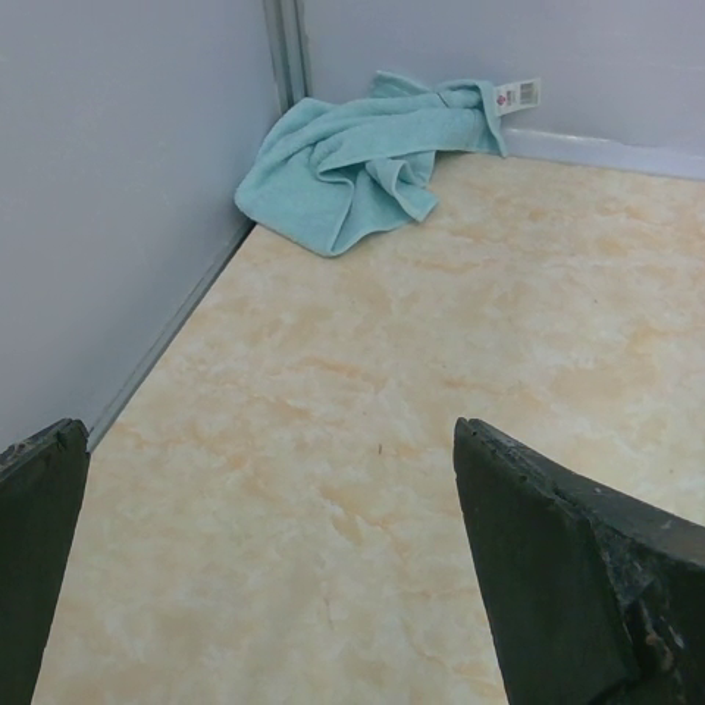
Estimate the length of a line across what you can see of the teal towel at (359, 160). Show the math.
True size ≈ 27.8 cm
Edges: (241, 209), (494, 106)
Size in pixels = √((494 - 241)² + (209 - 106)²) = 273 px
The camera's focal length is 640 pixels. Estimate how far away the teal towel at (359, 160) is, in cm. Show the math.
Distance = focal length × true size / size in pixels = 640 × 27.8 / 273 = 65.2 cm
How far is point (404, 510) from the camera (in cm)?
43.2
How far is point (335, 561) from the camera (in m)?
0.42
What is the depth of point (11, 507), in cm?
10.6
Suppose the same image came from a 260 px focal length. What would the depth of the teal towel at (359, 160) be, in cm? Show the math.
Distance = focal length × true size / size in pixels = 260 × 27.8 / 273 = 26.5 cm
